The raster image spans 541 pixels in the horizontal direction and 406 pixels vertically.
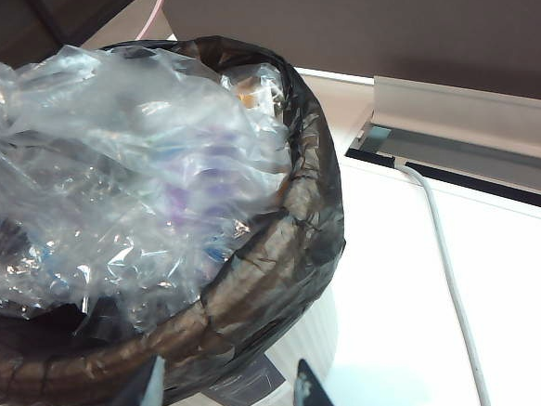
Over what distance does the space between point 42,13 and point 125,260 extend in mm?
3067

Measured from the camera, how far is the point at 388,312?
0.42 m

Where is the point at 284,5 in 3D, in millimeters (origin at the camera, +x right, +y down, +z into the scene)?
(19, -277, 595)

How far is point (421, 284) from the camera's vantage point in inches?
16.74

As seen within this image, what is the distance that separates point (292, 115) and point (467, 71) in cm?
37.5

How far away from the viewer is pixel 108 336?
210 mm

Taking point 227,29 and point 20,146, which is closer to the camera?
point 20,146

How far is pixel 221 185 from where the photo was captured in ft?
0.66

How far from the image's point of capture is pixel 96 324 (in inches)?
8.24

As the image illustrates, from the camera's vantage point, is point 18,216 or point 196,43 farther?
point 196,43

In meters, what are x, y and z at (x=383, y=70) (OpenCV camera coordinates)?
(0.156, -0.183, 0.584)

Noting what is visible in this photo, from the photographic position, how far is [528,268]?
1.338 feet

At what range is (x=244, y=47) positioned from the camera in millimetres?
276

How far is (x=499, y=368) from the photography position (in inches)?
14.27

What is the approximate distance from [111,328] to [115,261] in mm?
40

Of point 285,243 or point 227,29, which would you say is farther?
point 227,29

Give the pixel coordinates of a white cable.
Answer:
(451, 279)

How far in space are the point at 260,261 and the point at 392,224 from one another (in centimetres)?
32.8
